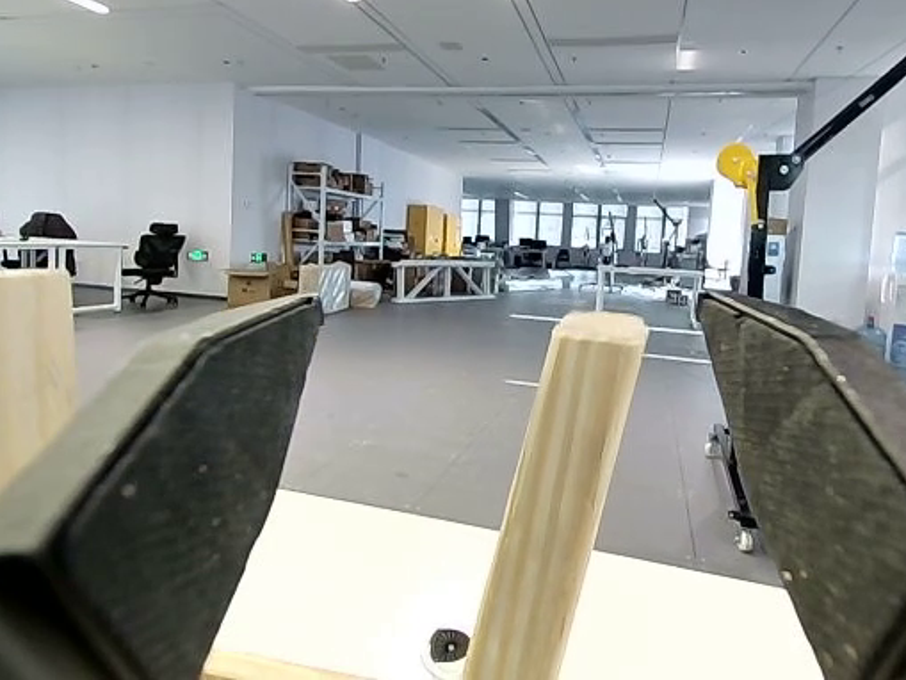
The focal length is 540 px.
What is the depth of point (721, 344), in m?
0.09
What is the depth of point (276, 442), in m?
0.09
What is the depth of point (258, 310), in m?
0.08
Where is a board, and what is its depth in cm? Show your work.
Location: (577, 420)
Opposite edges: (513, 488), (601, 511)
Apparent size = sqrt((601 - 513)^2 + (511 - 488)^2) = 91 px
Actual size: about 1.9 cm
Depth = focal length * actual size / apparent size = 540 * 1.9 / 91 = 11.3 cm
